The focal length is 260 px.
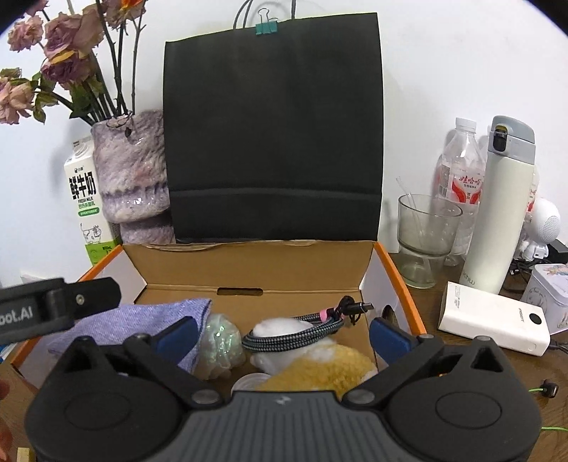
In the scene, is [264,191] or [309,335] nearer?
[309,335]

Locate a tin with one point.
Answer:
(550, 288)

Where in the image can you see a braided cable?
(295,331)

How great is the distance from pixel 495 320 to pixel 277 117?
32.3 centimetres

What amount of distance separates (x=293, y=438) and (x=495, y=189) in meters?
0.31

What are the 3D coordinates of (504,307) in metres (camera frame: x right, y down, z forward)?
(0.257, 0.059, 0.224)

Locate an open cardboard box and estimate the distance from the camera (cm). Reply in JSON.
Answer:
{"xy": [249, 274], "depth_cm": 31.9}

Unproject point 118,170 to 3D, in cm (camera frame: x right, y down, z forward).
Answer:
(-21.8, -11.3, 28.4)

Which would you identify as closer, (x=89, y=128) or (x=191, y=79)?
(x=191, y=79)

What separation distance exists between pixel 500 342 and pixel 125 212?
0.49 m

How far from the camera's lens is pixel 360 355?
167mm

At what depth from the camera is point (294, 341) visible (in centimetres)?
18.6

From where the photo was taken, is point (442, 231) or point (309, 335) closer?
point (309, 335)

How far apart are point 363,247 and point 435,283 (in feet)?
0.42

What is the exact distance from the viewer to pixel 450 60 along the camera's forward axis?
0.25 m

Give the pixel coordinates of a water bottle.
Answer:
(462,171)

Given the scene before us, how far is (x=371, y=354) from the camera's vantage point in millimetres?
233

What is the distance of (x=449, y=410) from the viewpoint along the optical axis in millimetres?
44

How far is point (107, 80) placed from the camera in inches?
9.58

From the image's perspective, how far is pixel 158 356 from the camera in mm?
73

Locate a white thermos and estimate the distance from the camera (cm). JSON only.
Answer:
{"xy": [497, 213], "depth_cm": 22.5}

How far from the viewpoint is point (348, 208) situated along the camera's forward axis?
27.8 cm

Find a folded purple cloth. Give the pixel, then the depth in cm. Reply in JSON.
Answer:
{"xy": [142, 320], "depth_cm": 20.1}
